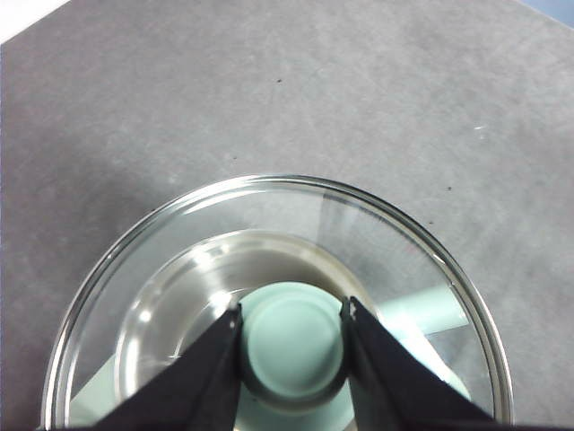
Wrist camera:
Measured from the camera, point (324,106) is 49.6cm away.
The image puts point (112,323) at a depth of 15.9cm.
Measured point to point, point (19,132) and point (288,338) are 45.9cm apart.
